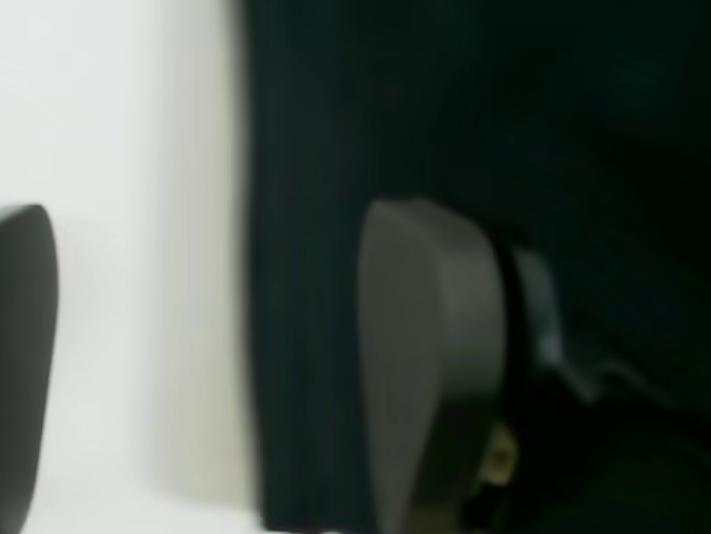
Which has more distance from the camera: the surface at (466, 268) or the surface at (260, 507)?
Options: the surface at (466, 268) | the surface at (260, 507)
the surface at (260, 507)
How far does the camera sit from the surface at (607, 483)?
Options: 159 millimetres | 317 millimetres | 79 millimetres
79 millimetres
Say the depth of the surface at (410, 9).
Options: 165 millimetres | 348 millimetres
165 millimetres
